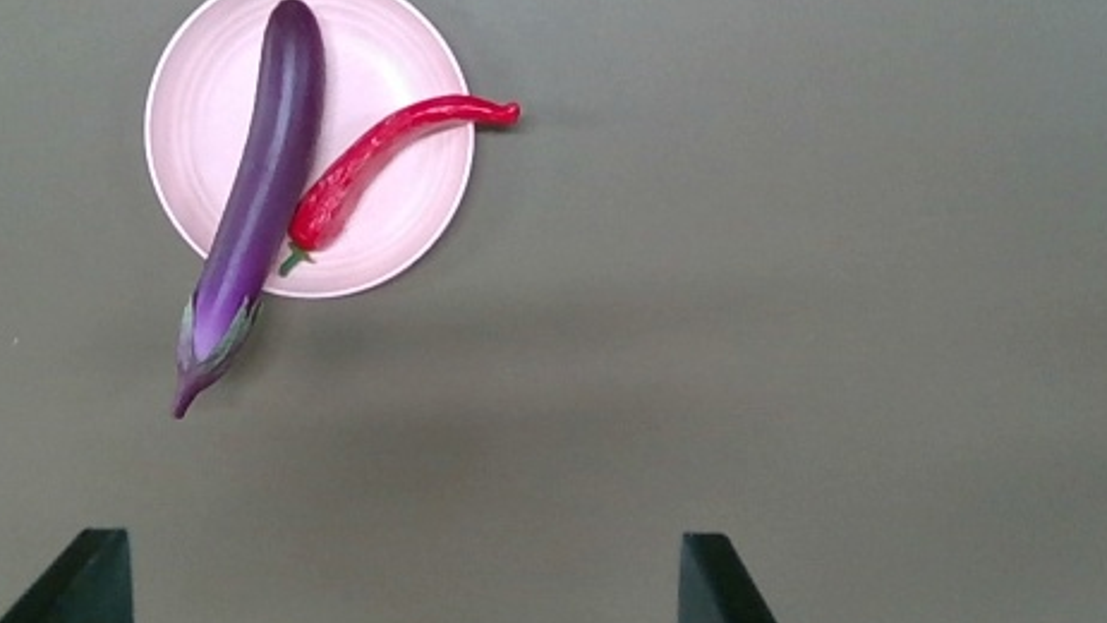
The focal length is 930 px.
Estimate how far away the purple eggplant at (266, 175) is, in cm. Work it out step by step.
Real size ≈ 22.3 cm
Edge pixels: (206, 386), (313, 15)
Size in pixels = √((313 - 206)² + (386 - 15)²) = 386 px
Depth = focal length × real size / size in pixels = 930 × 22.3 / 386 = 53.7 cm
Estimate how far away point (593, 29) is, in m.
0.57
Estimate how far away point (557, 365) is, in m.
0.59
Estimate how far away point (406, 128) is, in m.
0.55
